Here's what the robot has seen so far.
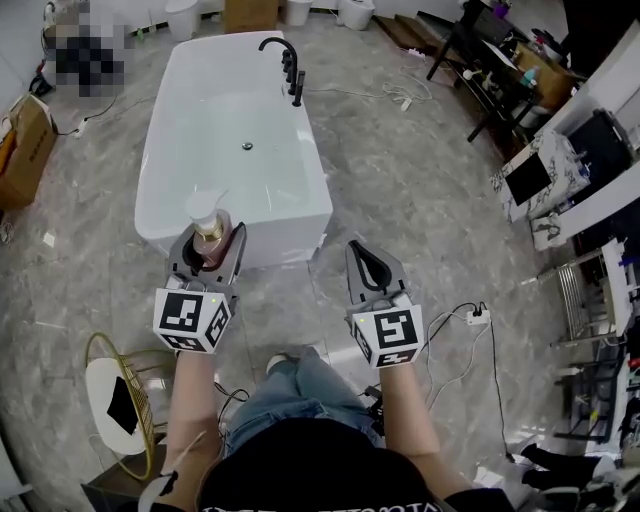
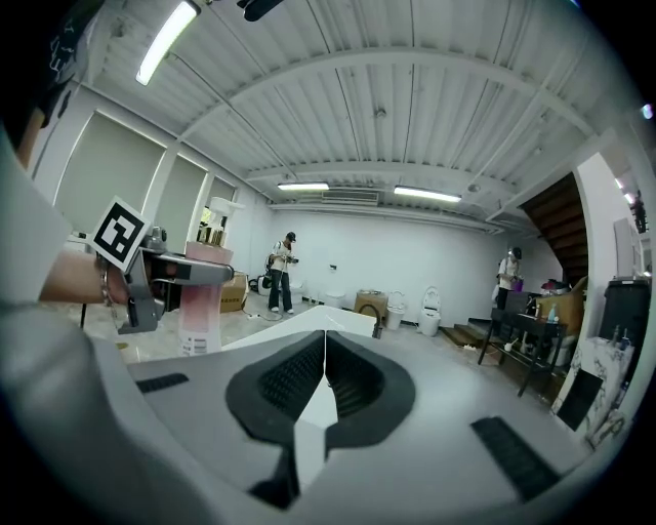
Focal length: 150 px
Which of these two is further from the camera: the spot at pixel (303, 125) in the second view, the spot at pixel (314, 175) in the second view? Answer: spot at pixel (314, 175) in the second view
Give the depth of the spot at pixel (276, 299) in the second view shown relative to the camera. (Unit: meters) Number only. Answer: 2.79
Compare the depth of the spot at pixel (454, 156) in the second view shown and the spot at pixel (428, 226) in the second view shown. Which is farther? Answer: spot at pixel (428, 226) in the second view shown
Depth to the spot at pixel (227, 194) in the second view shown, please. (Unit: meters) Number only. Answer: 3.11
